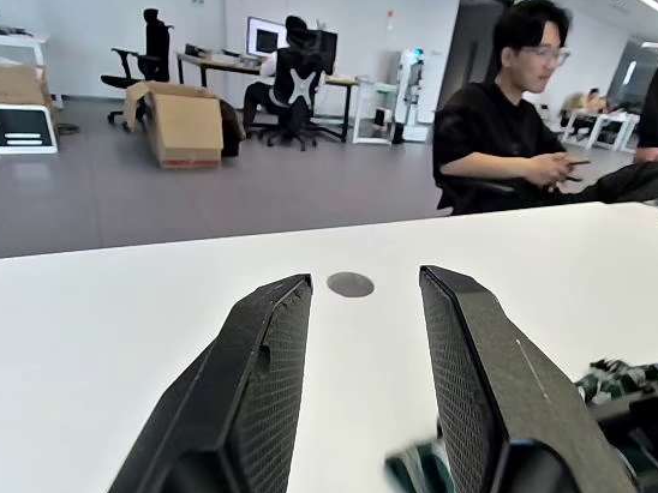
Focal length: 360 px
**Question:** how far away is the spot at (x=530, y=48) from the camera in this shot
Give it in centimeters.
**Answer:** 106.2 cm.

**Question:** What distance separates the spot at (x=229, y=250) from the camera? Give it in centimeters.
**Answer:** 46.1 cm.

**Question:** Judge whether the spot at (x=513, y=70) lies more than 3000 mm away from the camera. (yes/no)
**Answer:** No.

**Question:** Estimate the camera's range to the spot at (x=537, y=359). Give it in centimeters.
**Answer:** 5.9 cm.

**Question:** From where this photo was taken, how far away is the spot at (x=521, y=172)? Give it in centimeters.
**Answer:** 106.0 cm.

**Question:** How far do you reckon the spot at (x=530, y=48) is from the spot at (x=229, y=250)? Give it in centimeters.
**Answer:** 108.7 cm.

